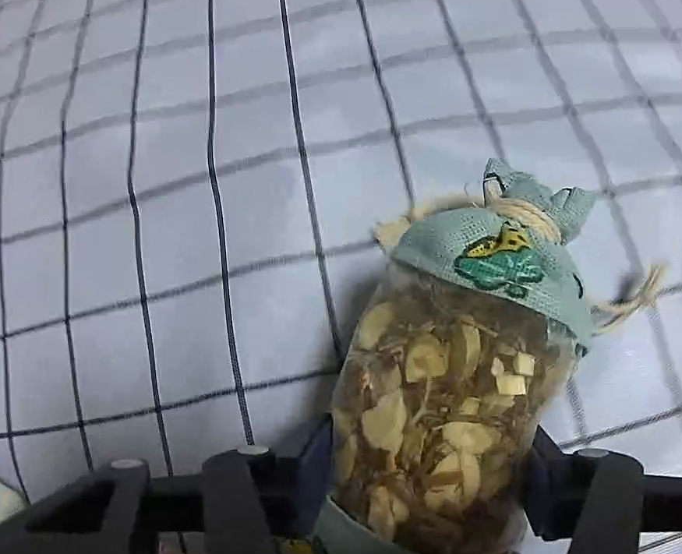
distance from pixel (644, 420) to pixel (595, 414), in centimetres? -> 1.7 centimetres
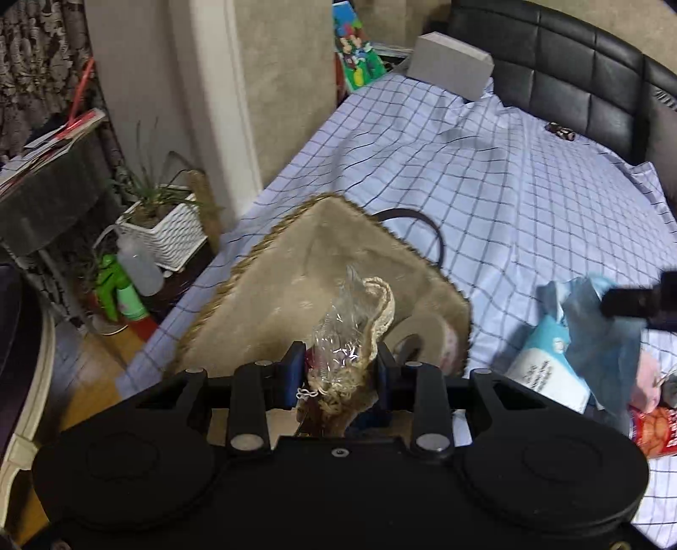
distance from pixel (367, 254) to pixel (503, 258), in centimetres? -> 20.4 centimetres
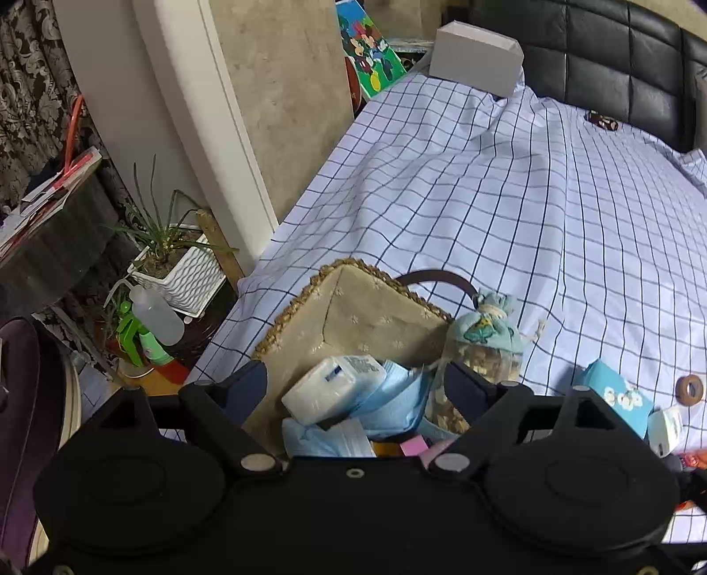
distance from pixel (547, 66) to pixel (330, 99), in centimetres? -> 82.6 centimetres
